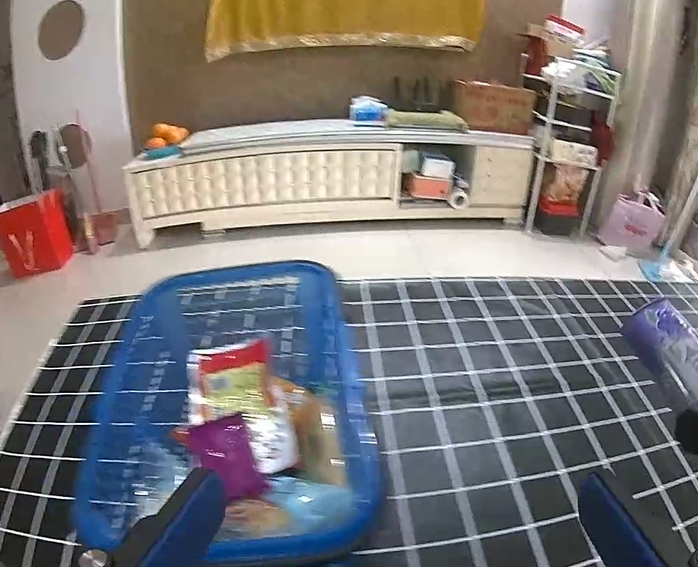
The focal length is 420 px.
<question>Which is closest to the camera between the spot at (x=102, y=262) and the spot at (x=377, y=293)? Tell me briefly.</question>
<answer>The spot at (x=377, y=293) is closer.</answer>
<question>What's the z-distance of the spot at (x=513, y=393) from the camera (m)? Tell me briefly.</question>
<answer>Roughly 0.40 m from the viewpoint.</answer>
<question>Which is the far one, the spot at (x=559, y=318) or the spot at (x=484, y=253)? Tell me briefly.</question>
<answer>Probably the spot at (x=484, y=253).</answer>
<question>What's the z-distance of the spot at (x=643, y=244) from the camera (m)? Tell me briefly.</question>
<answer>Somewhere near 1.62 m.</answer>
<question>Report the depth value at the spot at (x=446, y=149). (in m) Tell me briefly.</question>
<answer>1.72 m or so.</answer>
